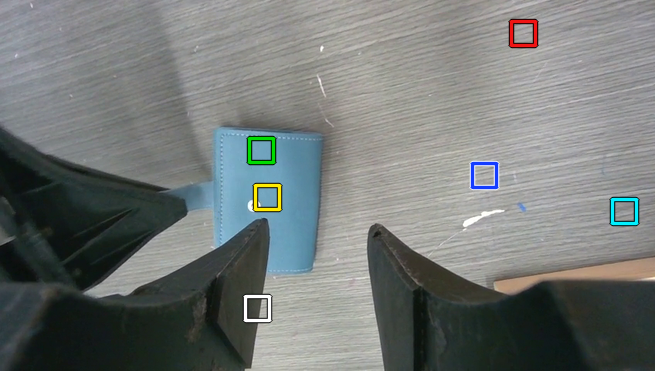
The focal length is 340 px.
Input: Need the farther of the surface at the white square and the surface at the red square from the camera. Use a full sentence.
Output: Ranking the surface at the white square and the surface at the red square by depth, the farther comes out as the surface at the red square.
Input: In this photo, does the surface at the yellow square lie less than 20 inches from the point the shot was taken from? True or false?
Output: True
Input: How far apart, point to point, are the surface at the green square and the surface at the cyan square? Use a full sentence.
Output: The straight-line distance between the surface at the green square and the surface at the cyan square is 9.8 inches.
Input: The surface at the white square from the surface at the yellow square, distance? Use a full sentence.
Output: The Euclidean distance from the surface at the white square to the surface at the yellow square measures 4.4 inches.
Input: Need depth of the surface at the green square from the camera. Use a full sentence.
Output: From where the picture was taken, the surface at the green square is about 8.9 inches away.
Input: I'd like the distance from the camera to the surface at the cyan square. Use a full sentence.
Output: The camera sees the surface at the cyan square at a depth of 8.8 inches.
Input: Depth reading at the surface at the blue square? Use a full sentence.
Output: The surface at the blue square has a depth from the camera of 9.2 inches.
